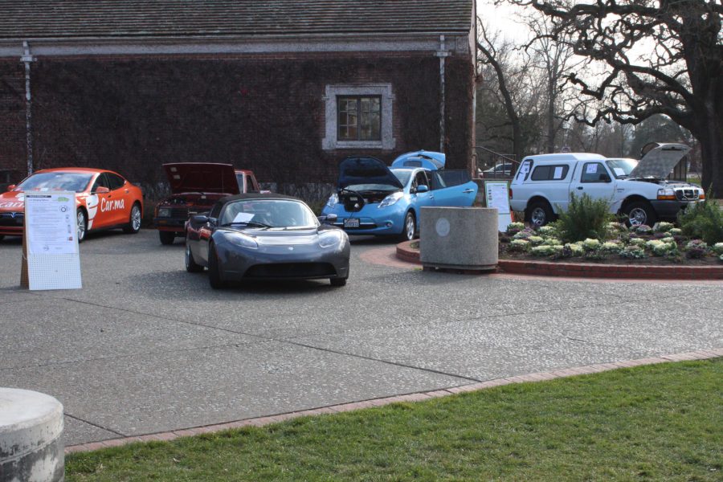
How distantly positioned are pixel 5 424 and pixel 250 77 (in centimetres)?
2427

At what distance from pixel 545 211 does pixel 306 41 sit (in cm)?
996

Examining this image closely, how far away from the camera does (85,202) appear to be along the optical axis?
18422 mm

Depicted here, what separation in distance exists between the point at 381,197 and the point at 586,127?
210ft

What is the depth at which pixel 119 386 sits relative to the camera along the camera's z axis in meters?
6.20

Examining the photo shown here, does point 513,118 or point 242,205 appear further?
point 513,118

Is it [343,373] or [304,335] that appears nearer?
[343,373]

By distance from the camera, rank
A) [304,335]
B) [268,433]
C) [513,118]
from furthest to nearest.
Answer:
[513,118] > [304,335] > [268,433]

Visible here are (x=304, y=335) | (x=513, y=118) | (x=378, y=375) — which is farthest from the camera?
(x=513, y=118)

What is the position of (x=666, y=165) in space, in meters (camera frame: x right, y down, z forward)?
(7.03, -1.75, 19.84)

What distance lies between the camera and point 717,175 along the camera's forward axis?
33719mm

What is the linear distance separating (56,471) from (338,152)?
23.6 metres

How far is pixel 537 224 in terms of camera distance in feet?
70.0

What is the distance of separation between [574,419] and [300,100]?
22.9 meters

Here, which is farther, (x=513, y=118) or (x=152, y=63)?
(x=513, y=118)

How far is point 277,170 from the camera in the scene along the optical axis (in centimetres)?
2748

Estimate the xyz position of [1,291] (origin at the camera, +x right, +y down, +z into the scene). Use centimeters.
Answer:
(-475, 66, 1134)

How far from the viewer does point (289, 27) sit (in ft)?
88.7

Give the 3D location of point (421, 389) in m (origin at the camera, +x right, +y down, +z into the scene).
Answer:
(0.42, 1.04, 6.05)

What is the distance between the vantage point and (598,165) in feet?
67.1

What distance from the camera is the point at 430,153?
2362 centimetres

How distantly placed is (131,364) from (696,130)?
32426 mm

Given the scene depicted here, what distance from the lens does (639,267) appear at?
12.2m
